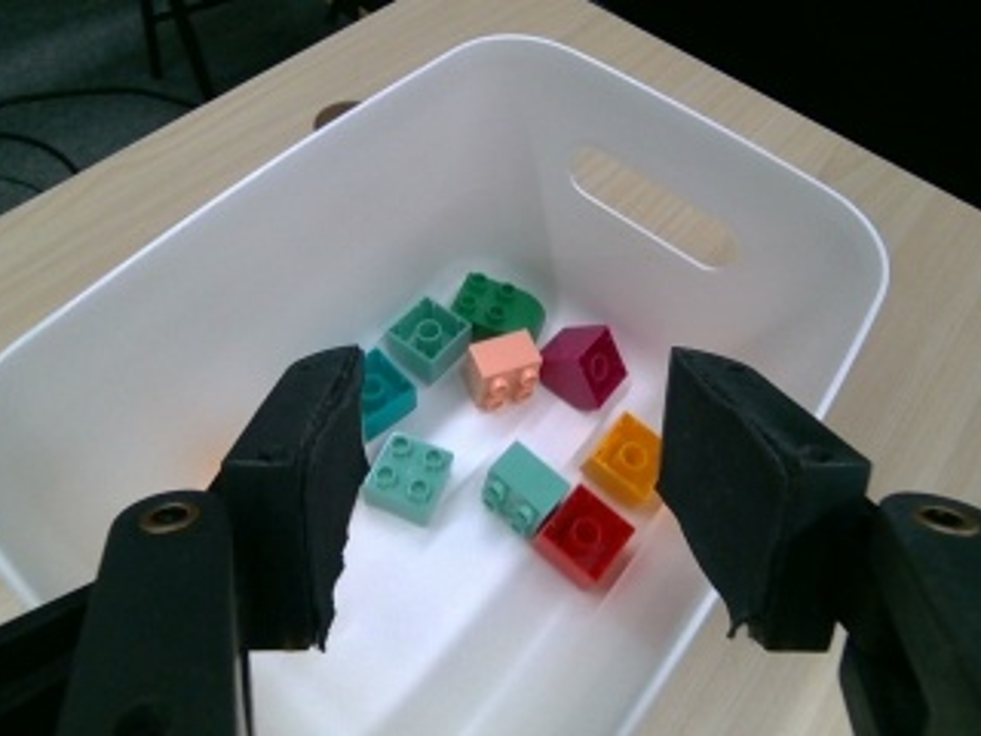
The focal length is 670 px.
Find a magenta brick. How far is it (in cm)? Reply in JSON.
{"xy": [587, 366], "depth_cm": 32.6}
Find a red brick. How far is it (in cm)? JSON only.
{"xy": [587, 538], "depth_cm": 29.3}
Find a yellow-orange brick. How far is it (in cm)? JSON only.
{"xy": [626, 455], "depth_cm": 31.0}
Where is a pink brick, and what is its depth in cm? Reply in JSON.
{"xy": [504, 369], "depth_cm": 31.5}
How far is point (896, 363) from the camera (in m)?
0.380
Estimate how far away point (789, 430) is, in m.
0.078
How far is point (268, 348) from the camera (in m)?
0.280
